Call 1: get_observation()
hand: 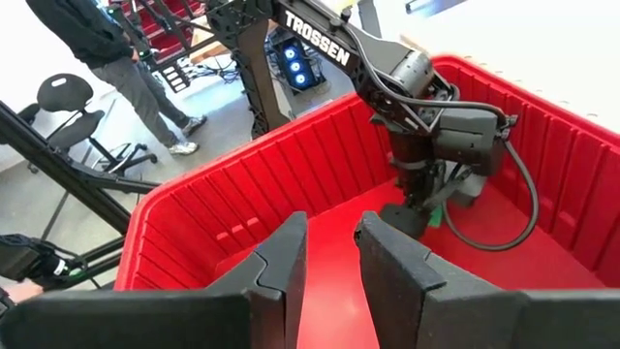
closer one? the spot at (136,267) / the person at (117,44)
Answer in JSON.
{"result": "spot at (136,267)"}
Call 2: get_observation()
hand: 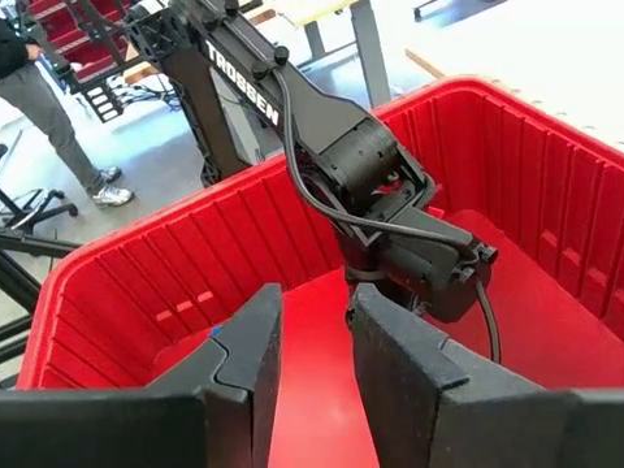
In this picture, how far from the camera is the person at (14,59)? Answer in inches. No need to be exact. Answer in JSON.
{"result_in": 80}
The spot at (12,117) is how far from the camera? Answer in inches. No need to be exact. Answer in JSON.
{"result_in": 140}
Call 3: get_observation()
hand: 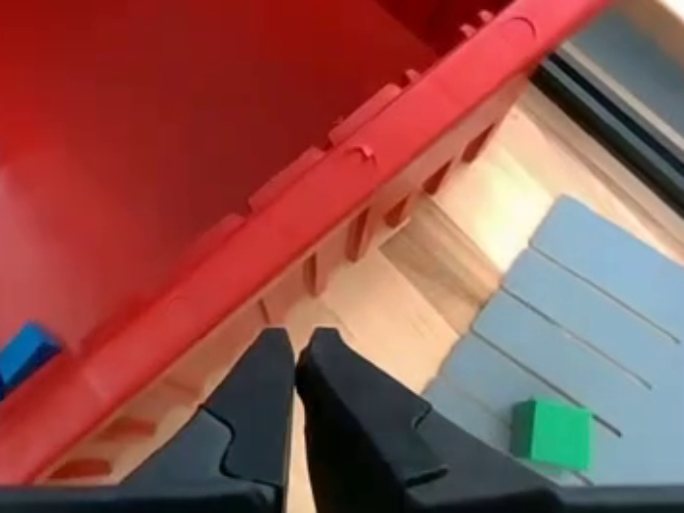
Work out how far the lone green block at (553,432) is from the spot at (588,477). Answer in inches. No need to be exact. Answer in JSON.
{"result_in": 2}
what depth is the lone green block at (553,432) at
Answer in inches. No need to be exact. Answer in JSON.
{"result_in": 13}
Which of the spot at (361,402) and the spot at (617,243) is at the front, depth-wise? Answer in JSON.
{"result": "spot at (361,402)"}
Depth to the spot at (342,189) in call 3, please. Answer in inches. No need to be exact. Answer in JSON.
{"result_in": 7}
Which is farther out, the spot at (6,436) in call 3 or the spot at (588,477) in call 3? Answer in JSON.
{"result": "spot at (588,477) in call 3"}
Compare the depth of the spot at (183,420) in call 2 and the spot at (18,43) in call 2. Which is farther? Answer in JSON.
{"result": "spot at (18,43) in call 2"}
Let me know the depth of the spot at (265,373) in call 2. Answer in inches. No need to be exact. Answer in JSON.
{"result_in": 3}
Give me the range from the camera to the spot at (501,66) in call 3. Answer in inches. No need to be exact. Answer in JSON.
{"result_in": 8}
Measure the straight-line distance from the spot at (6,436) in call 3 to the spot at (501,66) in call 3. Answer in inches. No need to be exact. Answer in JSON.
{"result_in": 7}
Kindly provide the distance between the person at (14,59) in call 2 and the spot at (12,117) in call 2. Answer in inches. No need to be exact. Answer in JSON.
{"result_in": 75}
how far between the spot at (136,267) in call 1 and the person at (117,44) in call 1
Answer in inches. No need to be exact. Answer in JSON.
{"result_in": 89}
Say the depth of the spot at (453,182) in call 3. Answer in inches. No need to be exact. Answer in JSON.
{"result_in": 16}
